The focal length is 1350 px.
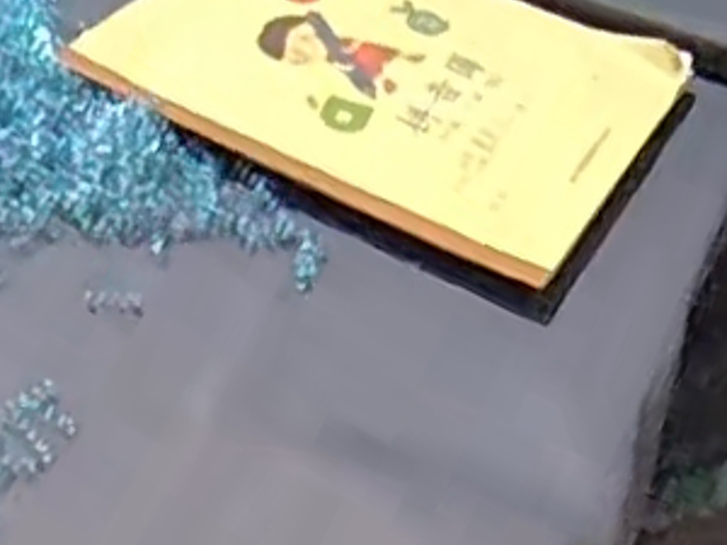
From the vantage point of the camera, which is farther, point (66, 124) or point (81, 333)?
point (66, 124)

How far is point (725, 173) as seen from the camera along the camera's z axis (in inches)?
22.21

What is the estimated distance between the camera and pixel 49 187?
19.19 inches

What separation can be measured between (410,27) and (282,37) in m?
0.05

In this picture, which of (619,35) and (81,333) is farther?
(619,35)

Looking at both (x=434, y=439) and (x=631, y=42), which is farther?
(x=631, y=42)

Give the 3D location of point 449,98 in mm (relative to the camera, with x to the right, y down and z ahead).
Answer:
(33, -68, 524)

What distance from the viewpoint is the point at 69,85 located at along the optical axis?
0.51m

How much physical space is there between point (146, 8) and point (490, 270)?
181 mm

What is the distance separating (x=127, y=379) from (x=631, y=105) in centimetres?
21.7

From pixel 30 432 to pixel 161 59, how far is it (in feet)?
0.55

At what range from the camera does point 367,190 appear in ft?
1.59

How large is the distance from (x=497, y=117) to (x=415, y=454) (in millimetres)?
158

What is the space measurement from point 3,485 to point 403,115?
201 millimetres

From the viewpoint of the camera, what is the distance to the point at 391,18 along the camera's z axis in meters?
0.56

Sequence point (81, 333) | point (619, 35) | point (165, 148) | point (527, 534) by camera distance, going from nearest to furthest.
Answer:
point (527, 534), point (81, 333), point (165, 148), point (619, 35)

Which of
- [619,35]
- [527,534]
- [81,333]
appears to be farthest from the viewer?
[619,35]

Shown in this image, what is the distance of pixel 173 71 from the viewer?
524mm

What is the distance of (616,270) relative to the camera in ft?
1.93

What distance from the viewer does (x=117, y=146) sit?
494 mm

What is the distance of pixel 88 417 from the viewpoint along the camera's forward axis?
1.406ft

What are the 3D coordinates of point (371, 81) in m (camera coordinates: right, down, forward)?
(0.003, -0.075, 0.531)

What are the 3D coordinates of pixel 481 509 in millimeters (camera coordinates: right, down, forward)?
(36, 71, 412)
